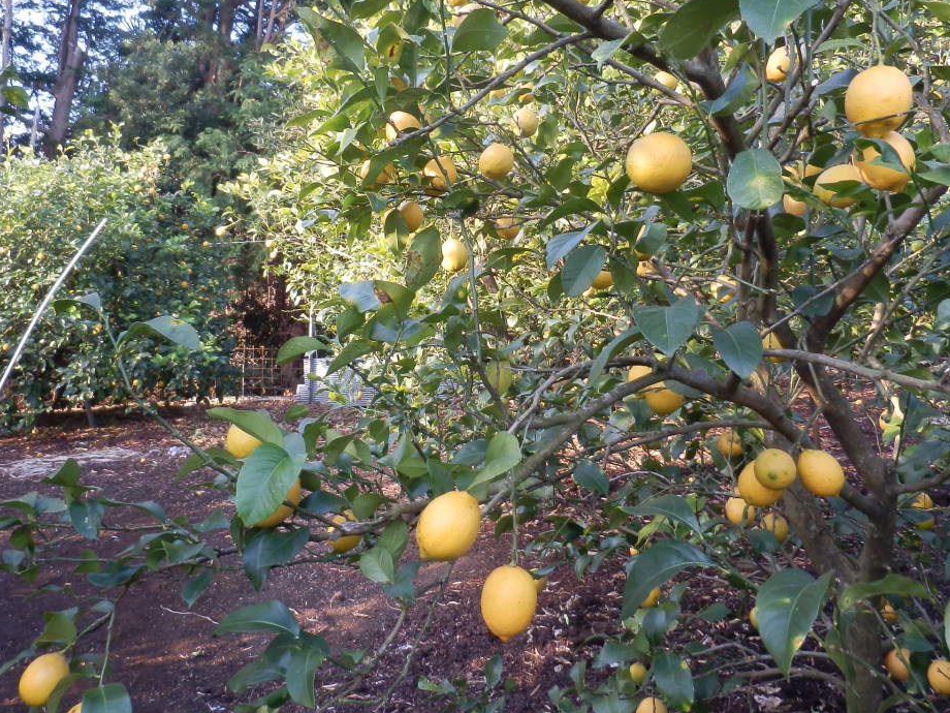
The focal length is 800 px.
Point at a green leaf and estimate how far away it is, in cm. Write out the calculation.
Pixel: (789, 612)
Endpoints: (776, 664), (803, 569)
Apparent size = √((803 − 776)² + (664 − 569)²) = 99 px
True size ≈ 10.0 cm
Distance = focal length × true size / apparent size = 800 × 10.0 / 99 = 80.8 cm
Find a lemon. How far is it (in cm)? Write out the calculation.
Pixel: (508, 600)
Endpoints: (503, 641), (512, 566)
Apparent size = √((512 − 503)² + (641 − 566)²) = 76 px
True size ≈ 7.4 cm
Distance = focal length × true size / apparent size = 800 × 7.4 / 76 = 77.9 cm
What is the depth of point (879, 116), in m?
0.850
